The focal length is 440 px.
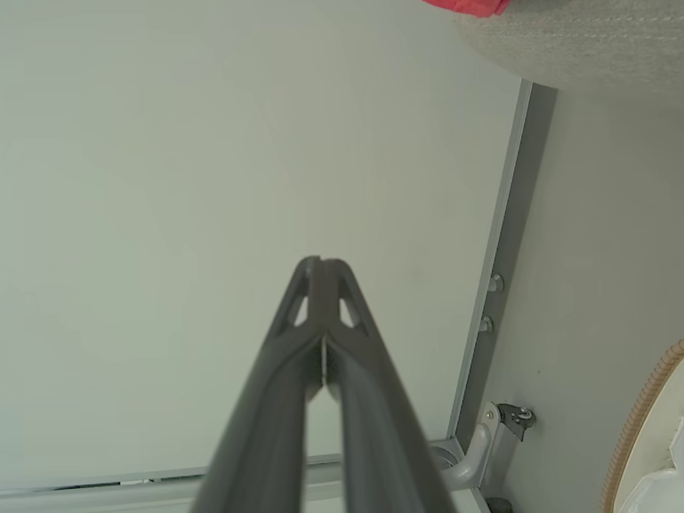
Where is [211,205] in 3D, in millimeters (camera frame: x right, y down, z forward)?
(-209, -82, 686)

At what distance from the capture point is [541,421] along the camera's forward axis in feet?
2.668

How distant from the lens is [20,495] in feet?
2.717

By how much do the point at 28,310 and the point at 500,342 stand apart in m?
0.918

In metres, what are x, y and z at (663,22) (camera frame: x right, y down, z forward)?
(0.132, -0.096, 0.184)

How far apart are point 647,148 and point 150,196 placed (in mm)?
705

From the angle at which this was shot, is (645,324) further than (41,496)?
No

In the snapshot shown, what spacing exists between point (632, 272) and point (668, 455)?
281 millimetres

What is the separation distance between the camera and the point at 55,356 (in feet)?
2.424

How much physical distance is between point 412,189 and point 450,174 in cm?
6.5

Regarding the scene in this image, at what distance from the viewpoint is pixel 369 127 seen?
2.204ft

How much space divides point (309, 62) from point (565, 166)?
458 mm

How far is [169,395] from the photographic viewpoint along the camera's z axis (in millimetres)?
818

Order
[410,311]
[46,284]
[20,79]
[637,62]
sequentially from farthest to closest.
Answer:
[410,311], [46,284], [20,79], [637,62]

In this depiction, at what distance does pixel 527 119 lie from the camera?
709 mm

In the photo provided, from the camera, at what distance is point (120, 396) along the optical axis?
2.618 ft

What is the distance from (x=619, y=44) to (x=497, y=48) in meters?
0.133

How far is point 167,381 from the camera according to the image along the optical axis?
805mm

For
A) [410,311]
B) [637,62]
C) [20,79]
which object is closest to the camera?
[637,62]

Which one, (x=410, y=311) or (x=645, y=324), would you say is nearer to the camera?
(x=645, y=324)

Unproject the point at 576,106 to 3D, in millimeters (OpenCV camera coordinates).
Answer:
(374, -240, 721)

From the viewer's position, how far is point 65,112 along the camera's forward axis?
1.934 ft

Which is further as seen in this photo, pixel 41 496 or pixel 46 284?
pixel 41 496
